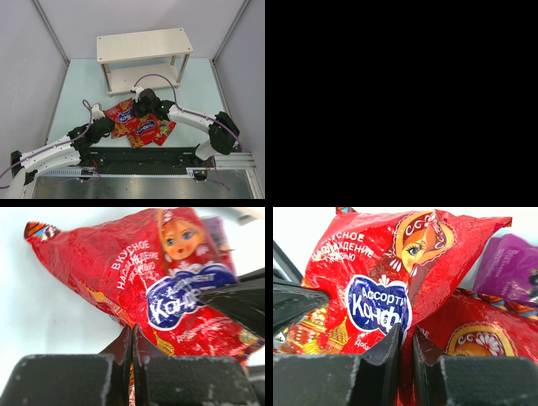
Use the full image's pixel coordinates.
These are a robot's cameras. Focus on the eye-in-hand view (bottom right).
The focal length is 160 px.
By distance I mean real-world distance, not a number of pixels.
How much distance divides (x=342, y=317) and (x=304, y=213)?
1.060 ft

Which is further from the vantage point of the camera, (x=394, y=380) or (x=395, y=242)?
(x=395, y=242)

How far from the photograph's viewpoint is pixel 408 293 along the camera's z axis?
124 millimetres

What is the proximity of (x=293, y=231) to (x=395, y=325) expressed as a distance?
40.5 centimetres

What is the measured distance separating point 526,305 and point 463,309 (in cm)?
5.9

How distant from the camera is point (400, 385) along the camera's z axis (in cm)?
11.3

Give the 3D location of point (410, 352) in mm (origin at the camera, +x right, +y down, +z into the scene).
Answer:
(3, 31, 112)

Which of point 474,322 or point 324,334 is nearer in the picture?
point 474,322

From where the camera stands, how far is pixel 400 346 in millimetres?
114

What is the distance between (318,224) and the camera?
0.35 metres

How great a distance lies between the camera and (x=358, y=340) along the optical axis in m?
0.17

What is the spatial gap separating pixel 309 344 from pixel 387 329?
0.11 meters

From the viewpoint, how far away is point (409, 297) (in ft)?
0.40

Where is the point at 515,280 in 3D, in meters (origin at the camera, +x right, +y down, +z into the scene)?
(0.111, -0.027, 0.163)

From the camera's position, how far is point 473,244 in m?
0.13

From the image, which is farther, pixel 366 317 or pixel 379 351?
pixel 366 317

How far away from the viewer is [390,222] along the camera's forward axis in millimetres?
154
